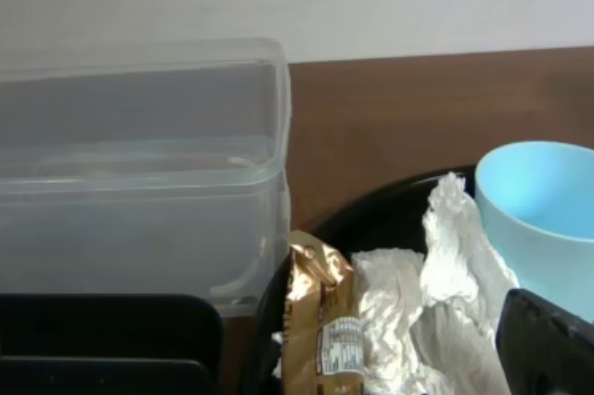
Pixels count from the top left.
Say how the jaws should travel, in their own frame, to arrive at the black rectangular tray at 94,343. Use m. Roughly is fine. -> left by 0.09, then down by 0.15, then forward by 0.13
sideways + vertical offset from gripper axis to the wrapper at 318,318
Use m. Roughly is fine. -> right by 0.04, then down by 0.13
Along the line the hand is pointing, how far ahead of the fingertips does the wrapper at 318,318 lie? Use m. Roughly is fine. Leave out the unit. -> 0.13
